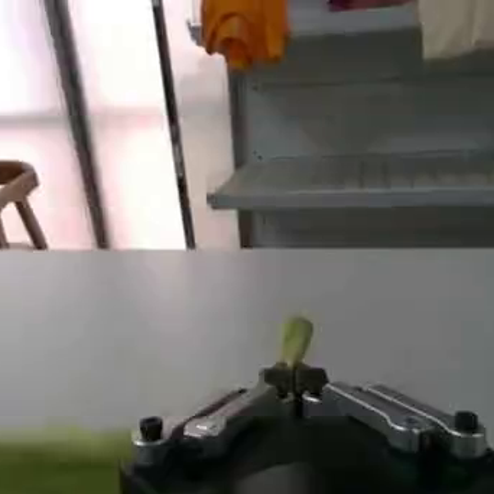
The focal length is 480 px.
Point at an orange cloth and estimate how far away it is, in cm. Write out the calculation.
Pixel: (244, 25)
Edge pixels: (202, 34), (286, 34)
Size in pixels = 286 - 202 = 84 px
Actual size ~ 18.0 cm
Depth = focal length * actual size / size in pixels = 480 * 18.0 / 84 = 102.9 cm
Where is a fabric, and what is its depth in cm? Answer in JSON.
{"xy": [467, 26], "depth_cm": 90.8}
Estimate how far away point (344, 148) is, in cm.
139.8
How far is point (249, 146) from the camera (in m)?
1.45
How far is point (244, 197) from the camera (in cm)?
111.9
